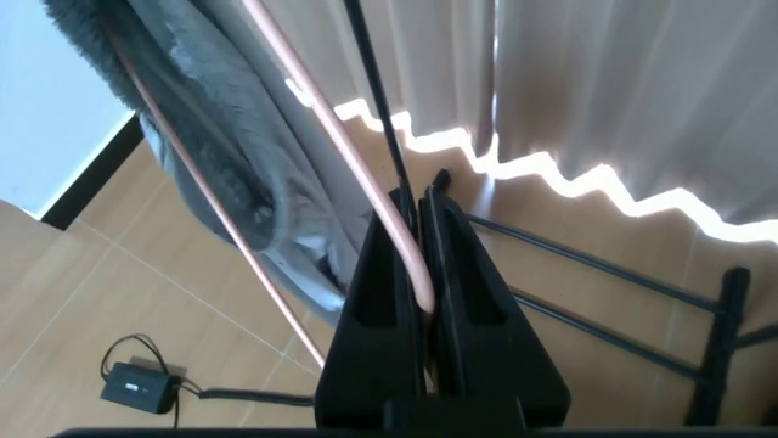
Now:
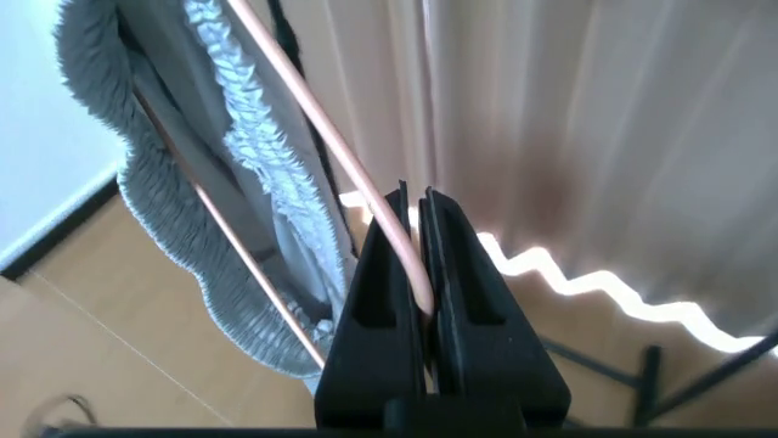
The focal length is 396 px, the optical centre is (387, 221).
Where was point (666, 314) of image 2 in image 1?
[753, 233]
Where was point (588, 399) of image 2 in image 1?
[660, 326]
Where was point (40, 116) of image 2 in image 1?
[49, 54]
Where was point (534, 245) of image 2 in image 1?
[602, 163]
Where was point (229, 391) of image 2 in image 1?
[283, 326]
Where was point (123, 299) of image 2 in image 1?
[167, 242]
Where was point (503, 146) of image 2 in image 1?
[581, 47]
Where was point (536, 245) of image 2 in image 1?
[605, 163]
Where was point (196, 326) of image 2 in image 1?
[242, 265]
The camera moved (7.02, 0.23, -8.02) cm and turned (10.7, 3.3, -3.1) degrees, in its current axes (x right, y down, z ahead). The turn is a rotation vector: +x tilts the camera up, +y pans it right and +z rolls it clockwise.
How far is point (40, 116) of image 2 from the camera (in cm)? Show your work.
Match in image 1: (49, 54)
Lens distortion: too large to triangulate
Estimated depth ≈ 136.4 cm
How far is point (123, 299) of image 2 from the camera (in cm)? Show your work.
Match in image 1: (167, 242)
Lens distortion: small
With the camera's turn undone = (167, 242) rotated by (-10.7, -3.3, 3.1) degrees = (127, 306)
Disparity in y = 306 - 299 = 7 px, too small to triangulate
Estimated depth ≈ 134.6 cm
